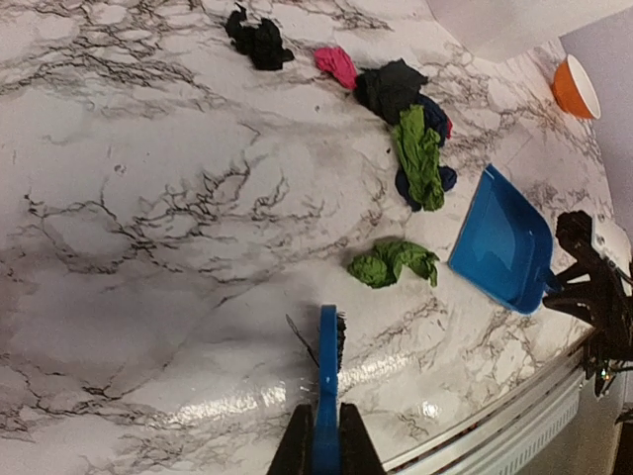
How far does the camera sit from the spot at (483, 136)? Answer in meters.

roughly 0.32 m

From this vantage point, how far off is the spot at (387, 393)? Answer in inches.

roughly 9 in

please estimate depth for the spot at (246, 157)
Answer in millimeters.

roughly 208 mm

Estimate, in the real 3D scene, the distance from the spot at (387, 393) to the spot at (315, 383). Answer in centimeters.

roughly 6 cm

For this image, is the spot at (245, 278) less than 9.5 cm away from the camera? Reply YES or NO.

NO

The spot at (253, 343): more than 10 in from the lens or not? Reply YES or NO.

NO

